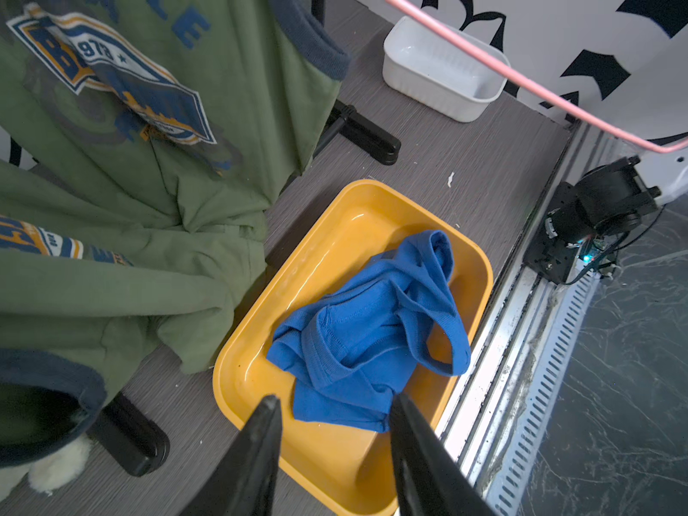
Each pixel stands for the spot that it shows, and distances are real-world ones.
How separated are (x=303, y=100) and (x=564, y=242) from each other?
507 mm

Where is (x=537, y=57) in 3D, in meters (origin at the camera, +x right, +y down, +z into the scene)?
(0.421, -0.411, 0.636)

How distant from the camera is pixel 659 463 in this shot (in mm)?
426

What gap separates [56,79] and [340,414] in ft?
1.456

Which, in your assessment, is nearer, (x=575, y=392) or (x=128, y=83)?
(x=128, y=83)

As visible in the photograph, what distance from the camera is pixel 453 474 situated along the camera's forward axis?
0.064 meters

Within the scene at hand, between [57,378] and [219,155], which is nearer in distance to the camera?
[57,378]

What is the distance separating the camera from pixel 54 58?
9.29 inches

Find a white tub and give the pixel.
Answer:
(441, 75)

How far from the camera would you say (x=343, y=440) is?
382 mm

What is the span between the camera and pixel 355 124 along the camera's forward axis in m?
0.523

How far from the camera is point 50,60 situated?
234mm

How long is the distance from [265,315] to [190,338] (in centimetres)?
9.6

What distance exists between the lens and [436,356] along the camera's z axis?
419 millimetres

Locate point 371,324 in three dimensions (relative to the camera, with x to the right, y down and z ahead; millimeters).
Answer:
(36, 81, 385)

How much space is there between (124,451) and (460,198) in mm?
597

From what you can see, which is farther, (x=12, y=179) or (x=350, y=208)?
(x=350, y=208)

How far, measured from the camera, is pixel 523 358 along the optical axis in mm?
454
